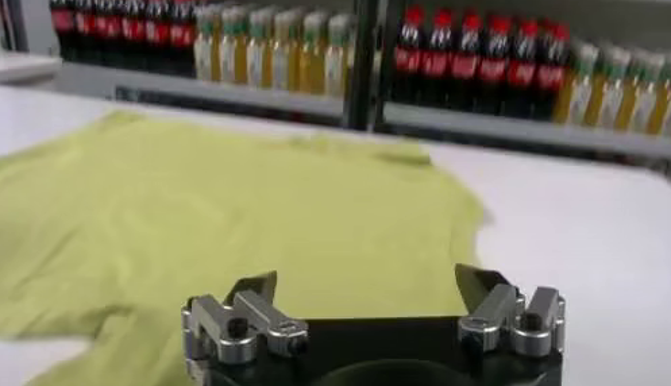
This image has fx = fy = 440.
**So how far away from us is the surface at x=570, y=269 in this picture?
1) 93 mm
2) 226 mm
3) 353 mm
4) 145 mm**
3) 353 mm

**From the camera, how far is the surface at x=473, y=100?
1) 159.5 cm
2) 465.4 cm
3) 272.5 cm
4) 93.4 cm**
4) 93.4 cm

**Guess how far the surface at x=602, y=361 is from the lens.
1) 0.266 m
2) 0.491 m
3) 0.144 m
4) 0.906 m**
1) 0.266 m

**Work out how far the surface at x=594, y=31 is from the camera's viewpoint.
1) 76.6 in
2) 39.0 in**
2) 39.0 in

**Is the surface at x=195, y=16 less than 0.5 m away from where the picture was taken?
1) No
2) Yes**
1) No

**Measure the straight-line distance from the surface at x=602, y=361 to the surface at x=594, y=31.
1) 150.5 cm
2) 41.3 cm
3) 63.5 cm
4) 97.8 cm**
4) 97.8 cm

